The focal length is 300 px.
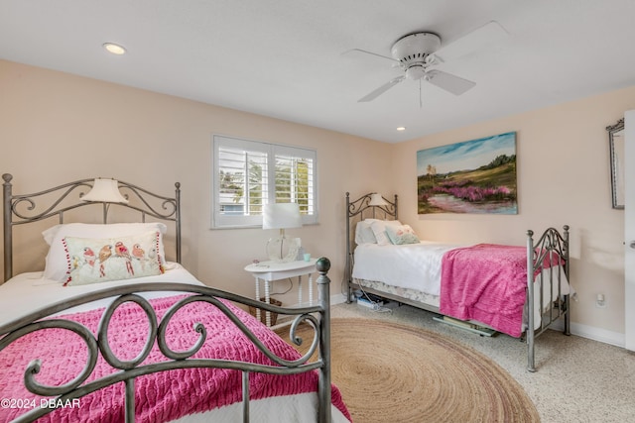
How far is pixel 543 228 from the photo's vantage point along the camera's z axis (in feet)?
10.5

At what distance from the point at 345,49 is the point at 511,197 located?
2.64 meters

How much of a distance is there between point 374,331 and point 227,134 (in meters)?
2.58

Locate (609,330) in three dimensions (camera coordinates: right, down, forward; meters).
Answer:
(2.73, 1.11, 2.76)

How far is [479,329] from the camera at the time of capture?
2.88 metres

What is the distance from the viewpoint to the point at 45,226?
2.27 meters

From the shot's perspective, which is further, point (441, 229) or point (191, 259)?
point (441, 229)

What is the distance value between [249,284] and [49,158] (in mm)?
2040

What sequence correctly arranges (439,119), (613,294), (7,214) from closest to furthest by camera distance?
(7,214)
(613,294)
(439,119)

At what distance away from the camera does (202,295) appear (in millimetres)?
894

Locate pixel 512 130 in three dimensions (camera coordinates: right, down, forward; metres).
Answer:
(2.25, -0.94, 3.41)

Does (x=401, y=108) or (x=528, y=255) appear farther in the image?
(x=401, y=108)

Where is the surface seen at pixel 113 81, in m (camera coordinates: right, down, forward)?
(-1.74, -1.11, 2.52)

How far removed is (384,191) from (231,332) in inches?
153

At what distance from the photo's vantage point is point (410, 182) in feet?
14.9

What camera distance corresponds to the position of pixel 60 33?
1839 mm

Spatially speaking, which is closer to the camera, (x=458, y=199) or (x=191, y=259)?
(x=191, y=259)

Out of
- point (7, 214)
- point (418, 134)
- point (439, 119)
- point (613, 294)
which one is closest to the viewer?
point (7, 214)

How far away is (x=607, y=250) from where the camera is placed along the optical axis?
2.79 meters

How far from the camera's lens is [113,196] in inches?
91.1

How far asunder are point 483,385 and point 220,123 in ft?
10.6

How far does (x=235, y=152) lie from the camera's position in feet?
10.5

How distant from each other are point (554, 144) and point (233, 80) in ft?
10.8
